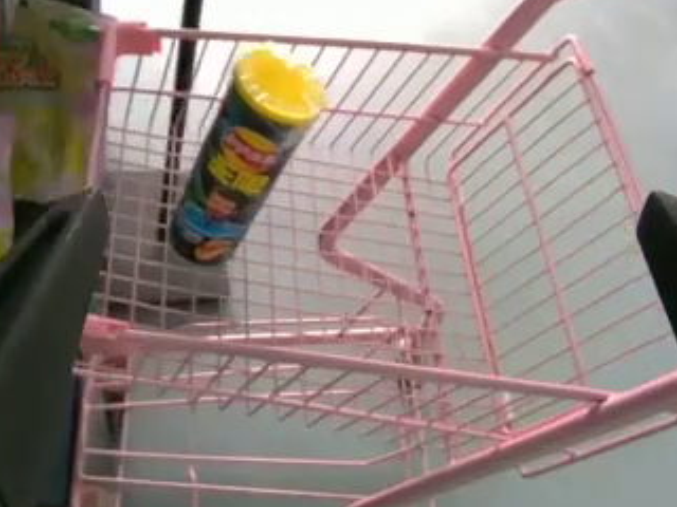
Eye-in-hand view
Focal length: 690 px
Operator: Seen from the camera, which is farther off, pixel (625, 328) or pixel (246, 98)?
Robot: Pixel (625, 328).
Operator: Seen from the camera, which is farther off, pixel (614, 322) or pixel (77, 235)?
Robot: Pixel (614, 322).
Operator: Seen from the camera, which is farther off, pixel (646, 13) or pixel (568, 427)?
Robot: Pixel (646, 13).
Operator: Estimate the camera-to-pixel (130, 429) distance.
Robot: About 110.3 cm.
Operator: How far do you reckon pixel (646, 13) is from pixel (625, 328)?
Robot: About 128.0 cm.
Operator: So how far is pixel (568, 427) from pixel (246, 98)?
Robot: About 33.3 cm.
